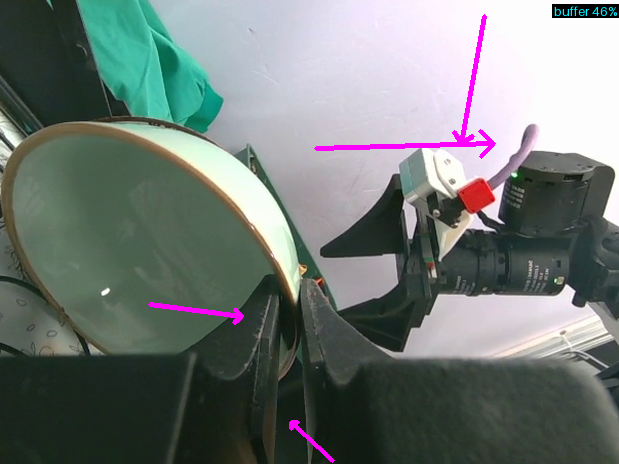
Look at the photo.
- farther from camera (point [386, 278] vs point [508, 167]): point [386, 278]
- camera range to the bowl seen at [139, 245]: 16.2 cm
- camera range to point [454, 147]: 60.1 cm
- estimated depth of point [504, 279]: 33.7 cm
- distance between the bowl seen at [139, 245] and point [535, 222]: 29.4 cm
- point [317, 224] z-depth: 63.3 cm
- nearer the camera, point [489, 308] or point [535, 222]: point [535, 222]
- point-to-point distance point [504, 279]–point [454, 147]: 31.4 cm
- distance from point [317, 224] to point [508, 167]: 36.3 cm
